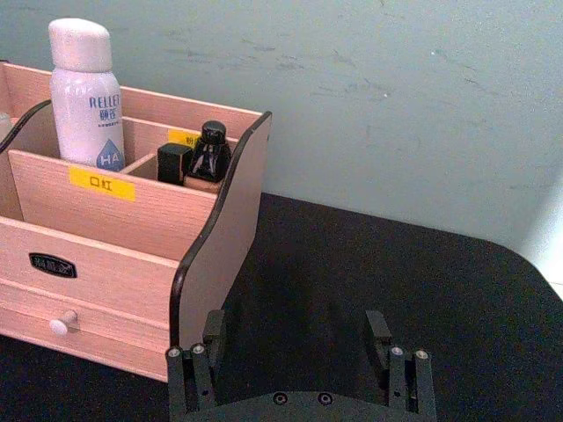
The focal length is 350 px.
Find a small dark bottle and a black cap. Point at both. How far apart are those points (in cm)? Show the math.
Small dark bottle: at (208, 157), depth ~ 24.1 cm
Black cap: at (173, 163), depth ~ 24.2 cm
Offset in the image plane ~ 2.5 cm
Depth offset = 24.2 - 24.1 = 0.1 cm
Straight-line distance = sqrt(offset in the image plane**2 + depth offset**2) = sqrt(2.5**2 + 0.1**2) = 2.5 cm
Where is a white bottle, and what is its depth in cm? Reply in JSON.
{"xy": [85, 98], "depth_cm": 22.9}
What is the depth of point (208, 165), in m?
0.242
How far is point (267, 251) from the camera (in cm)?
36.3
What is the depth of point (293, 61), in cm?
40.4
